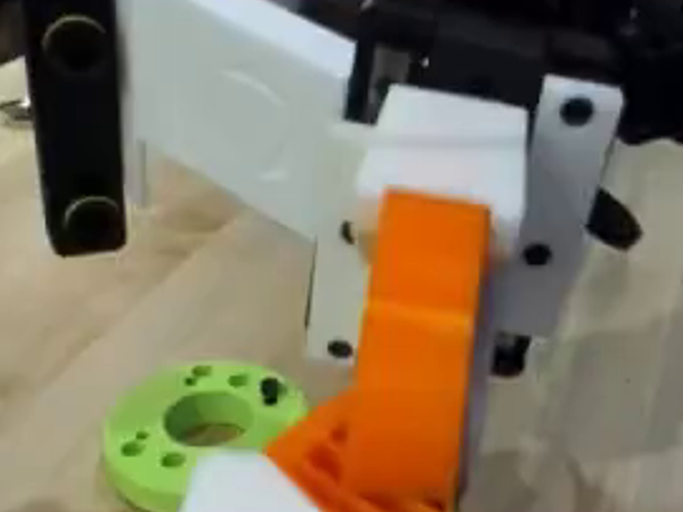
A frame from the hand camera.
**Depth comparison between point (x=437, y=39) and the green disc at (x=200, y=430): which is farther?
(a) point (x=437, y=39)
(b) the green disc at (x=200, y=430)**
b

**distance from camera to point (x=399, y=220)?
(a) 16.2 centimeters
(b) 29.1 centimeters**
a

**Estimate depth: point (x=651, y=331).
(a) 49.0 centimeters
(b) 28.0 centimeters
(c) 85.6 centimeters
(d) 149.5 centimeters**
a

**distance point (x=351, y=74) and the green disc at (x=200, y=430)
(a) 11.2 centimeters
(b) 23.7 centimeters**
b

**Guess how far point (x=510, y=508) is from the lens.
(a) 17.5 centimeters
(b) 8.1 centimeters
(c) 3.8 centimeters
(d) 37.7 centimeters**
d

**Where along the depth axis is point (x=623, y=477), counting from the camera?
(a) 39.2 centimeters
(b) 65.8 centimeters**
a

**distance from camera to point (x=351, y=74)?
(a) 58.4 centimeters
(b) 36.5 centimeters
(c) 93.2 centimeters
(d) 22.9 centimeters**
d

